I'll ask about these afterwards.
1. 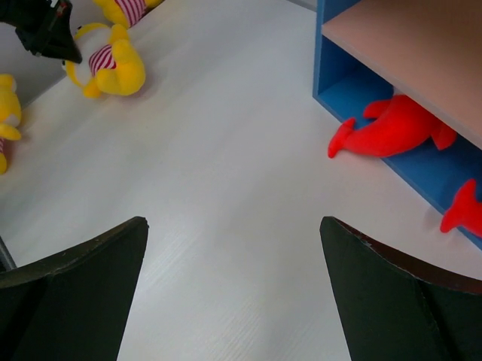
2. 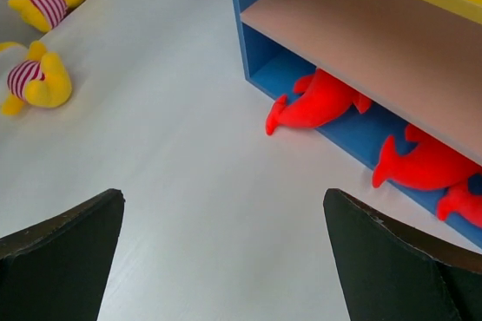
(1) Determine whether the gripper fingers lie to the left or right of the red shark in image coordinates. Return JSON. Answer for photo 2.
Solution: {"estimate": "left"}
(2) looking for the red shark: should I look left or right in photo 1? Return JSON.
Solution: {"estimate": "right"}
